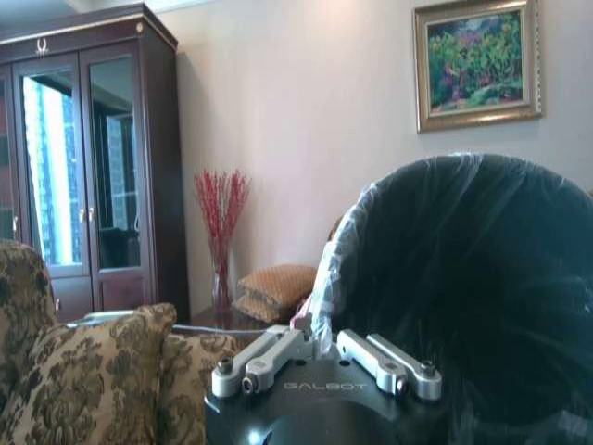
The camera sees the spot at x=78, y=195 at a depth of 2.06 meters.
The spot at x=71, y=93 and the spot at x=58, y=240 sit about 0.77 meters from each other.
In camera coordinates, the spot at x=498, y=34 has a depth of 2.06 meters.
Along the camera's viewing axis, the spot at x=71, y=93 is 2.06 meters out.
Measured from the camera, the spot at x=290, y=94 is 2.28 meters away.
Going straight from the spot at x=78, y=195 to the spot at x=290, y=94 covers 1.58 meters.
